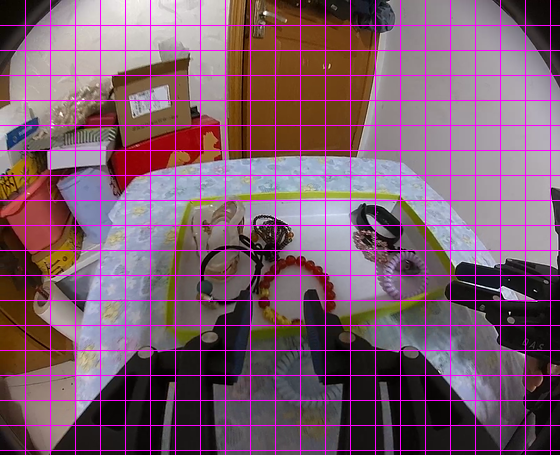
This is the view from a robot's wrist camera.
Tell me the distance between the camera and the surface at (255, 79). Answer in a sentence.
Along the camera's viewing axis, the surface at (255, 79) is 70.1 centimetres out.
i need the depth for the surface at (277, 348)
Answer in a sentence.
Looking through the camera, the surface at (277, 348) is about 15.3 centimetres away.
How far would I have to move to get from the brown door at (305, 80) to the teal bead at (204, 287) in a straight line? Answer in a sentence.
The actual distance between the brown door at (305, 80) and the teal bead at (204, 287) is close to 103.4 centimetres.
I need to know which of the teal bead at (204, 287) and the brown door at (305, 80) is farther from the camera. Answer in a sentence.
From the camera's viewpoint, the farther of the teal bead at (204, 287) and the brown door at (305, 80) is the brown door.
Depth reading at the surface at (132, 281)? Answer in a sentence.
The depth of the surface at (132, 281) is 18.2 centimetres.
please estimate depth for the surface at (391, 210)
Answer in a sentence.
From the look of it, the surface at (391, 210) is 27.9 centimetres from the camera.
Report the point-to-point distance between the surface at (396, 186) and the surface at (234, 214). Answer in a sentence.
Going straight from the surface at (396, 186) to the surface at (234, 214) covers 31.3 centimetres.
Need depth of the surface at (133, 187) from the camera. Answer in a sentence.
From the viewpoint of this photo, the surface at (133, 187) is 30.0 centimetres away.
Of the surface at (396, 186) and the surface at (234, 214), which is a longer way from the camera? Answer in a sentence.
Between the surface at (396, 186) and the surface at (234, 214), the one lying at greater depth is the surface at (396, 186).
